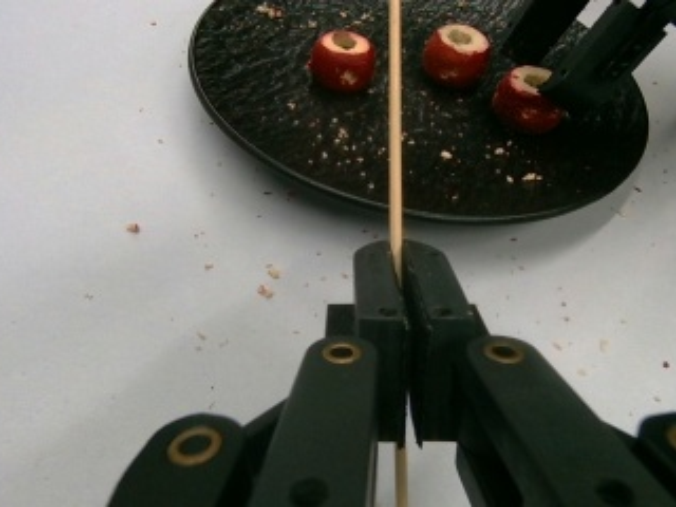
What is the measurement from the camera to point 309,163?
6.53 inches

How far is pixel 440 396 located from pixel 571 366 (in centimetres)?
9.3

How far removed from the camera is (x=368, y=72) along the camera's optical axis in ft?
0.681

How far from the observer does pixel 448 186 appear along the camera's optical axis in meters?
0.170

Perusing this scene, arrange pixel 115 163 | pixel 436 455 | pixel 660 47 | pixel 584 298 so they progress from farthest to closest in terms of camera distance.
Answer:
pixel 660 47, pixel 115 163, pixel 584 298, pixel 436 455

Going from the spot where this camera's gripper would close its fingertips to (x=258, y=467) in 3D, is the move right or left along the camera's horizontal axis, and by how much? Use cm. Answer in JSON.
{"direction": "left", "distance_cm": 2.3}

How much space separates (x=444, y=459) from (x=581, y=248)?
10.4 cm

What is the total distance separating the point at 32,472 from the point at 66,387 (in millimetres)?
22

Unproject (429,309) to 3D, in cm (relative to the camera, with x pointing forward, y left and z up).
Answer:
(7.7, -1.6, -0.9)

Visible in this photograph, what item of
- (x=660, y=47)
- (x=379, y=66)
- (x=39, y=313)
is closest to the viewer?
(x=39, y=313)

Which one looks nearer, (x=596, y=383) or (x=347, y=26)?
(x=596, y=383)

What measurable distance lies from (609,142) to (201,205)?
0.561 ft

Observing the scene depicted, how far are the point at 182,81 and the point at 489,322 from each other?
17.7cm

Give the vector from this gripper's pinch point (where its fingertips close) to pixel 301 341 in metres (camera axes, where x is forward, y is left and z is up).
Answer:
(0.032, 0.024, -0.020)

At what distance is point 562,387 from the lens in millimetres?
61

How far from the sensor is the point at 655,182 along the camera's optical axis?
0.207m

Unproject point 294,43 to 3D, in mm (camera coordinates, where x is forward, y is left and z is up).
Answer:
(228, 21, 104)

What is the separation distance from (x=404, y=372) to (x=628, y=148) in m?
0.165

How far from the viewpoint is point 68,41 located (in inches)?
9.15

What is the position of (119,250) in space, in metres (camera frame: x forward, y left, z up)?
(0.161, 0.076, 0.001)

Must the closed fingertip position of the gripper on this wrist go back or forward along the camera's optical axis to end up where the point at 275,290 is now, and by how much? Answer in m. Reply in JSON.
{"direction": "forward", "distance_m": 0.043}

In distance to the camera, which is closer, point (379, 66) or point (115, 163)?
point (115, 163)

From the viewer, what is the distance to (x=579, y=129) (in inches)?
7.93

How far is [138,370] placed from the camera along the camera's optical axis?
0.445 ft

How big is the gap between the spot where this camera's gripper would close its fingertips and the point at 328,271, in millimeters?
52

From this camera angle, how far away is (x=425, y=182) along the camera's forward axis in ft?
0.564

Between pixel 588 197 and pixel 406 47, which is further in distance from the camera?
pixel 406 47
